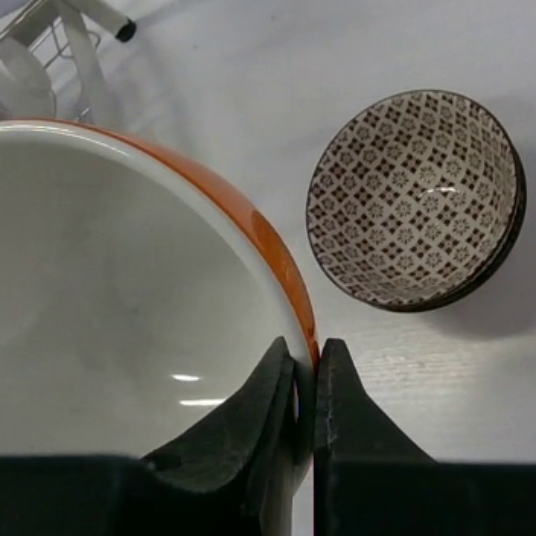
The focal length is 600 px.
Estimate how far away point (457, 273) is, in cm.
32.3
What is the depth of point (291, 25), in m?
0.473
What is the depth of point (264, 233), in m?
0.129
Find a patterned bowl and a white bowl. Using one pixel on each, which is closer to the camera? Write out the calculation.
Patterned bowl: at (416, 204), depth ≈ 35.8 cm
White bowl: at (87, 290), depth ≈ 18.1 cm
Comparison: 18.1 < 35.8
Closer to the camera: white bowl
